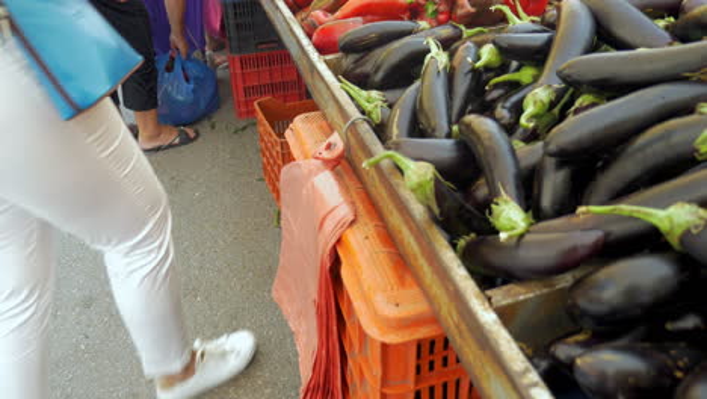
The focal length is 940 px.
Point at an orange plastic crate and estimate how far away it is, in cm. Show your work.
Location: (275, 138)
Opposite edges: (275, 201), (281, 102)
Apparent size = √((281 - 275)² + (201 - 102)²) = 99 px
Real size ≈ 32.2 cm
Depth = focal length · real size / apparent size = 940 · 32.2 / 99 = 305.7 cm
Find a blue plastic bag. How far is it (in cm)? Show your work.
Location: (185, 89)
Opposite edges: (172, 55), (194, 121)
Apparent size = √((194 - 172)² + (121 - 55)²) = 70 px
Real size ≈ 28.0 cm
Depth = focal length · real size / apparent size = 940 · 28.0 / 70 = 376.0 cm
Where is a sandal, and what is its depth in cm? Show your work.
Location: (175, 141)
Opposite edges: (145, 151), (198, 132)
Apparent size = √((198 - 145)² + (151 - 132)²) = 56 px
Real size ≈ 22.2 cm
Depth = focal length · real size / apparent size = 940 · 22.2 / 56 = 372.6 cm
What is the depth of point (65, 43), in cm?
198.2
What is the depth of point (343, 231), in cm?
213.6
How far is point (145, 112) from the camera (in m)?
3.545
